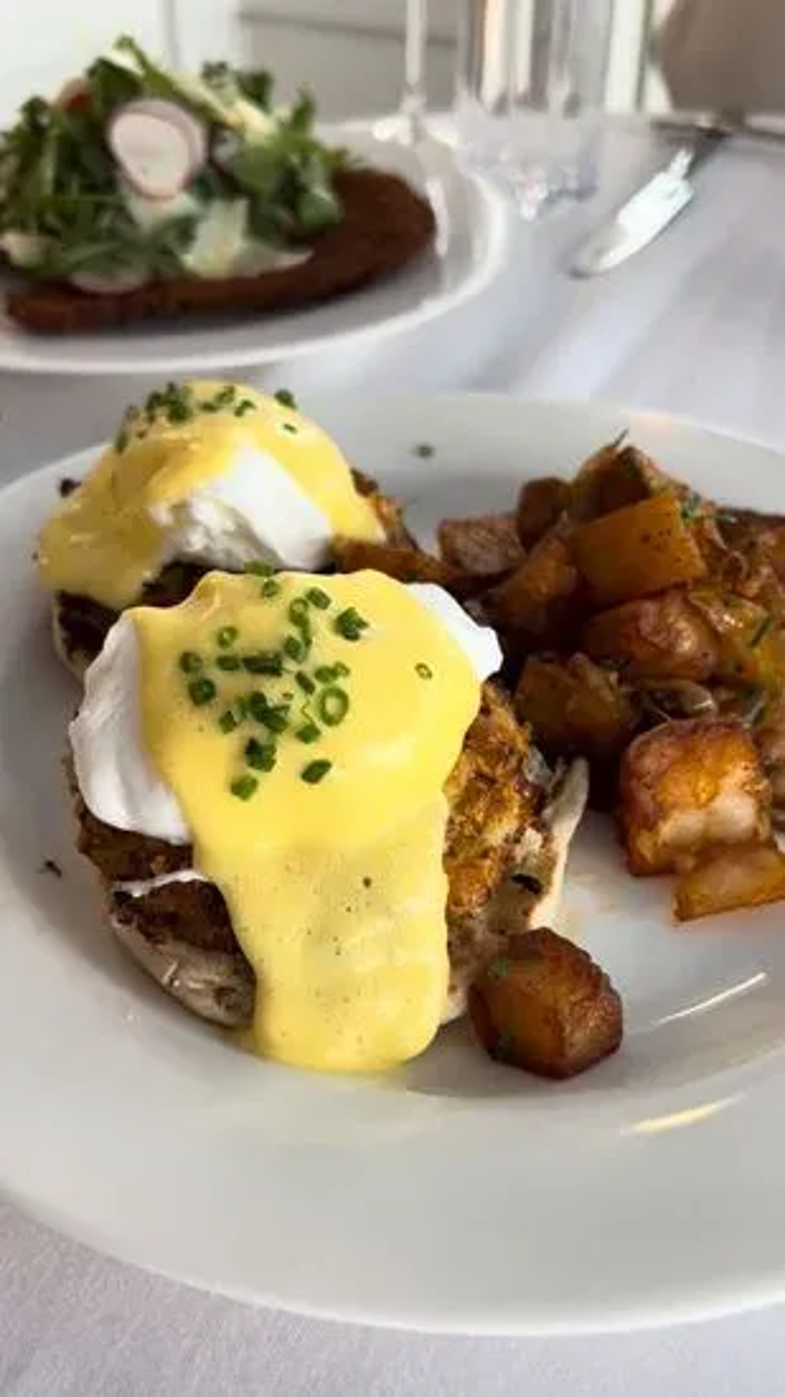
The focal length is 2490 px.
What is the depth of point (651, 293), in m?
0.817
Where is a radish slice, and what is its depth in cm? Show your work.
Location: (158, 146)
Edges: (123, 107), (189, 181)
Apparent size = sqrt((189 - 123)^2 + (181 - 107)^2) = 99 px
Real size ≈ 3.1 cm
Depth = focal length * real size / apparent size = 2490 * 3.1 / 99 = 78.0 cm
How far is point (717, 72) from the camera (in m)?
0.926
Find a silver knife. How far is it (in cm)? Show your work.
Location: (649, 207)
Edges: (583, 275), (727, 125)
Apparent size = sqrt((727 - 583)^2 + (275 - 125)^2) = 208 px
Real size ≈ 7.2 cm
Depth = focal length * real size / apparent size = 2490 * 7.2 / 208 = 86.2 cm
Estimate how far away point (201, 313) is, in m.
0.761
